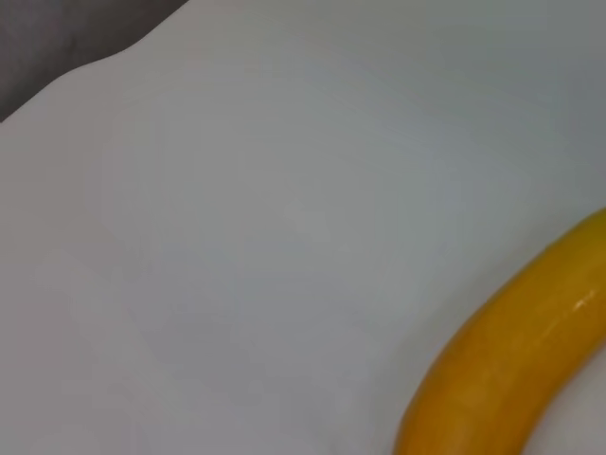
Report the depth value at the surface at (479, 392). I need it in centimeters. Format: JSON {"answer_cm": 17}
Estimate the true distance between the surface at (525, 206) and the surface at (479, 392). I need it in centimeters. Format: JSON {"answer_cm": 8}
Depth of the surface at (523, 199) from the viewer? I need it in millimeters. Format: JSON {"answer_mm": 218}
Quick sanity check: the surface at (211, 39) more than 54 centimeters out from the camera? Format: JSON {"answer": false}
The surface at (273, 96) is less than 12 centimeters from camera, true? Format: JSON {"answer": false}
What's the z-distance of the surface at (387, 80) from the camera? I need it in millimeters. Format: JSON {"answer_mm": 263}
